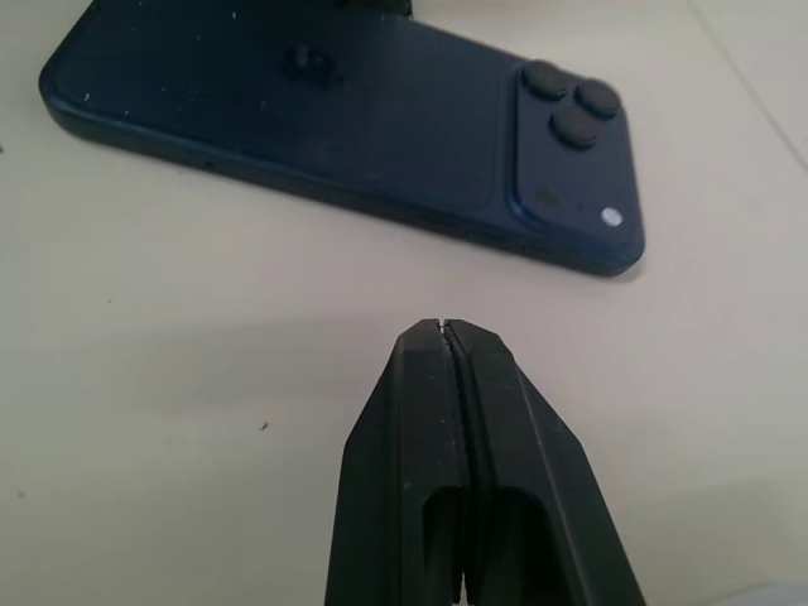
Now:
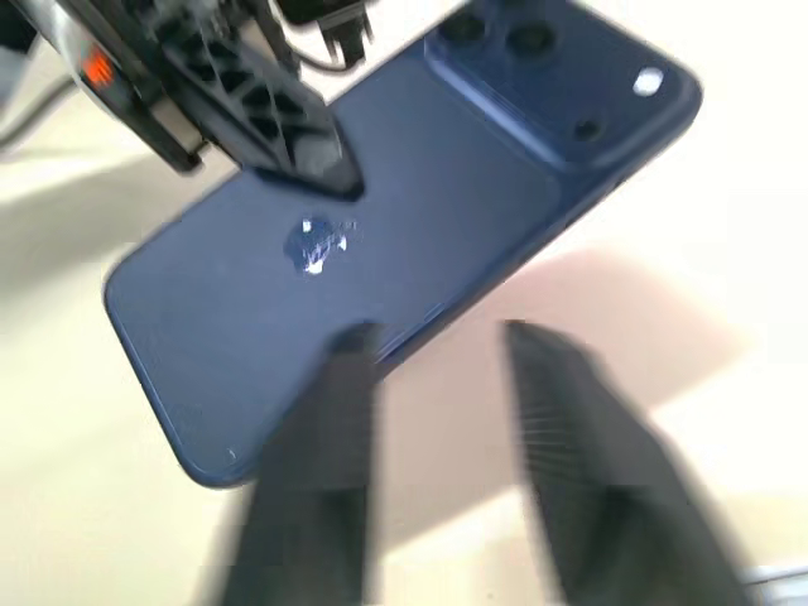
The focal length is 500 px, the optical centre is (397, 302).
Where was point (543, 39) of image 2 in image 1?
moved
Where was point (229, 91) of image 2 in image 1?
out of view
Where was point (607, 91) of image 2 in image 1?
moved
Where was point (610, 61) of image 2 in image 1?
moved
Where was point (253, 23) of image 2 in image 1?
out of view
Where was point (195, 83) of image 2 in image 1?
out of view
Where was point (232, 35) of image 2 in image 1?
out of view
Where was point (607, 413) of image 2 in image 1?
on the gripper
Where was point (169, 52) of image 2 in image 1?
out of view
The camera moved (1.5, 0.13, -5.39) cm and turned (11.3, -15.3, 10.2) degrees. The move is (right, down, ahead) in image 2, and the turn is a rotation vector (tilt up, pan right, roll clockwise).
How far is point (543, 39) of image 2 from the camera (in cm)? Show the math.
In image 1: it moved, so can't triangulate
Estimated depth ≈ 13.2 cm
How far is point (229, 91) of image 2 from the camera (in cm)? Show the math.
In image 1: out of view, so can't triangulate
Estimated depth ≈ 14.3 cm
